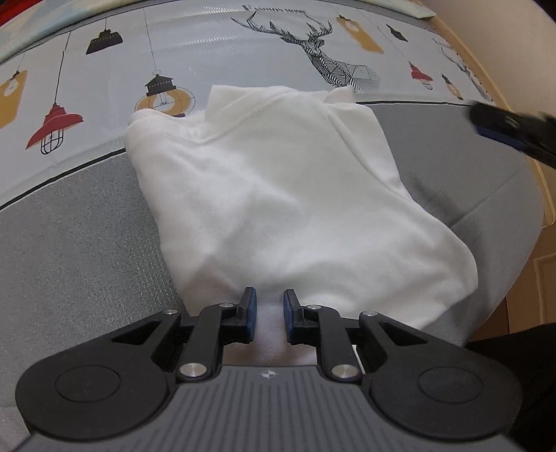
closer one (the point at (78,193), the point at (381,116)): the point at (78,193)
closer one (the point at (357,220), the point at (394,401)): the point at (394,401)
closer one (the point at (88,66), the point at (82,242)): the point at (82,242)
